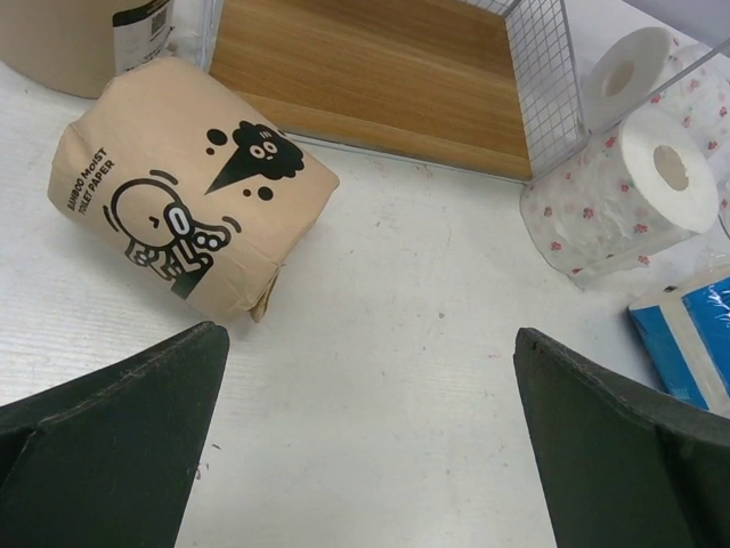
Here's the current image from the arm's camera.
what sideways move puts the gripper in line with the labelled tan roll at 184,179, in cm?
9.1 to the left
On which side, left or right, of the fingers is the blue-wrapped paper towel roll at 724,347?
right
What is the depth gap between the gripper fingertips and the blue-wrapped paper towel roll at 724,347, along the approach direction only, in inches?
5.1
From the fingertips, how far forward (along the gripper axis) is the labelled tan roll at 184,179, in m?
0.100
